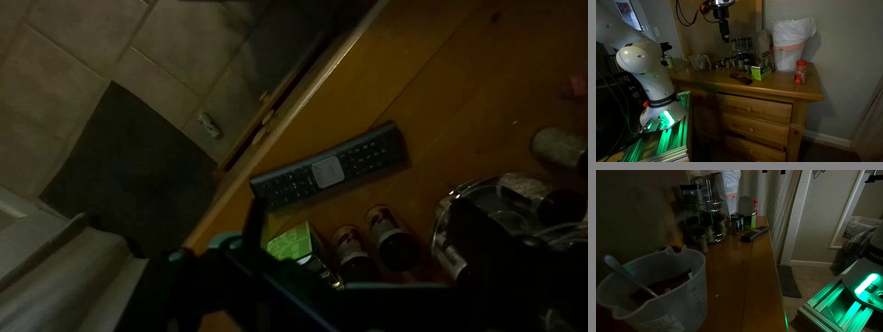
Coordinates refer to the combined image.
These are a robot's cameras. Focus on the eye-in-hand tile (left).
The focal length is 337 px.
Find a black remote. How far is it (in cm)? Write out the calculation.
Location: (327, 170)
Opposite edges: (322, 152), (336, 184)
Size in pixels = √((336 - 322)² + (184 - 152)²) = 35 px
Actual size ≈ 4.3 cm
Distance = focal length × actual size / size in pixels = 337 × 4.3 / 35 = 41.4 cm
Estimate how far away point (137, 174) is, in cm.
136.7
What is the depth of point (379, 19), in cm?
37.7
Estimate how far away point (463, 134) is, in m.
0.423
